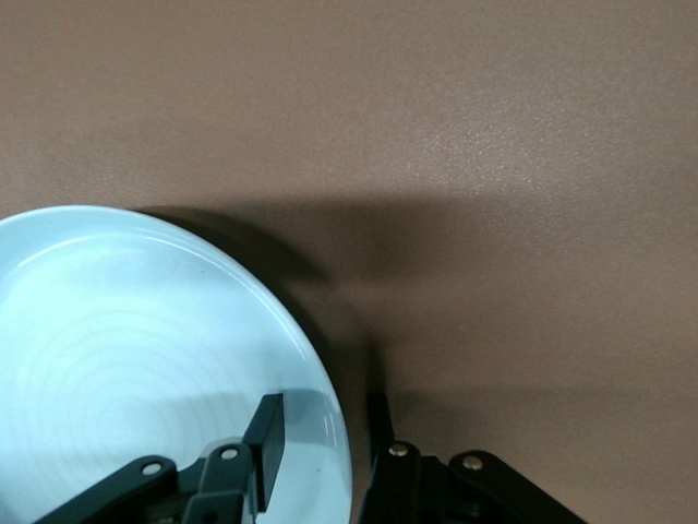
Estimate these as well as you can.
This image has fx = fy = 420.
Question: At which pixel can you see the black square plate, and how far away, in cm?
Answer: I can't find the black square plate in this picture.

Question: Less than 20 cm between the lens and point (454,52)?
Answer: Yep

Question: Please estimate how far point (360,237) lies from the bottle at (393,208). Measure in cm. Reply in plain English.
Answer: I can't spot any bottle.

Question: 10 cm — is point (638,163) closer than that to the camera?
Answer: Nope

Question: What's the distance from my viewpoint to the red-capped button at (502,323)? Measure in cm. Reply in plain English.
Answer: This photo doesn't show any red-capped button.

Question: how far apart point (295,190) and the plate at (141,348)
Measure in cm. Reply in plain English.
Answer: Around 8.5 cm, point to point.

